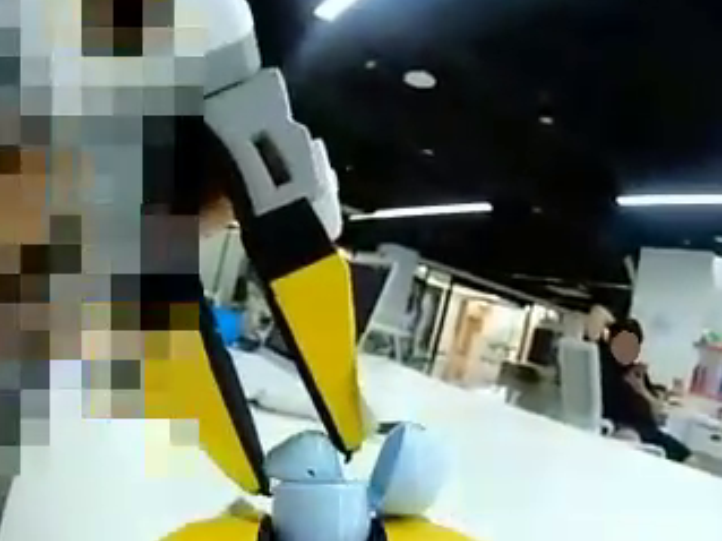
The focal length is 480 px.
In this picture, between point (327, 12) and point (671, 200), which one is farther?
point (671, 200)

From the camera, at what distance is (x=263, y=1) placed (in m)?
2.805

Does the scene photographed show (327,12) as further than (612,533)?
Yes

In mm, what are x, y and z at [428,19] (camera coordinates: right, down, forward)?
(438, -1552, 2646)

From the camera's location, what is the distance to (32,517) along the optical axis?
0.218m

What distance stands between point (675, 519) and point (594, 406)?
4.041 ft

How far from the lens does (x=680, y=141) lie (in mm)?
2806

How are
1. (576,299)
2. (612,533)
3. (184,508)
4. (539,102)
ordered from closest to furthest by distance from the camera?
(184,508), (612,533), (539,102), (576,299)

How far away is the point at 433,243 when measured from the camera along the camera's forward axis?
5646mm

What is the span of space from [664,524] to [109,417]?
679 millimetres

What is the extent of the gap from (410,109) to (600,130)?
156.5cm

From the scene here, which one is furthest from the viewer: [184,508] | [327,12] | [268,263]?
[327,12]

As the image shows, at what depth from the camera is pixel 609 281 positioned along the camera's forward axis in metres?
5.293

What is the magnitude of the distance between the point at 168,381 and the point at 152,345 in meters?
0.010

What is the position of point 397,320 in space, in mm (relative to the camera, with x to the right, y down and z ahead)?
(422, 580, 5544)

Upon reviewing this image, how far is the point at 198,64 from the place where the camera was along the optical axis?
132 millimetres

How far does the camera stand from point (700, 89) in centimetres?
220.2

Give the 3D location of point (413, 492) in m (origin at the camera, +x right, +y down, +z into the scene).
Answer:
(0.012, 0.049, 0.097)

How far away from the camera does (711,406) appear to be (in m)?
2.943

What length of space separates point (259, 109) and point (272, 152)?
0.059 ft

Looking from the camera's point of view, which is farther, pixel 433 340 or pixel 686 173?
pixel 433 340

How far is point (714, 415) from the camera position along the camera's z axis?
9.461 ft

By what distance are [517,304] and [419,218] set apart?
1549 millimetres
